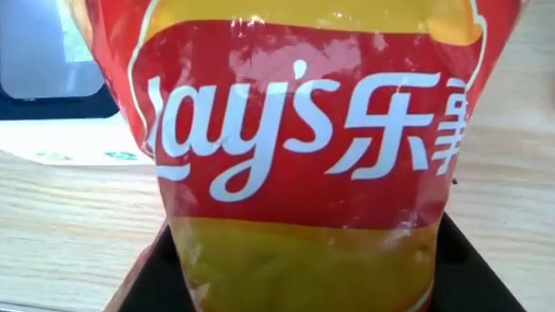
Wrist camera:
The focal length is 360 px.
Q: Quick one: the surface at 81,253 nearer the lens than the surface at 529,96? Answer yes or no.
A: No.
Q: the depth at the surface at 53,232 (mm)? Reply in plain English.
A: Looks like 224mm.
Q: Which is more close to camera, the surface at 49,280 or the surface at 516,123? Reply in plain English.
A: The surface at 516,123 is closer to the camera.
Q: how far away is the surface at 49,280 from the surface at 53,232
(Unit: mm) Reply in plain English.
A: I'd say 30mm.
Q: The surface at 13,138 is how far from the camera (mm)? Reply in plain English.
A: That's 193mm.
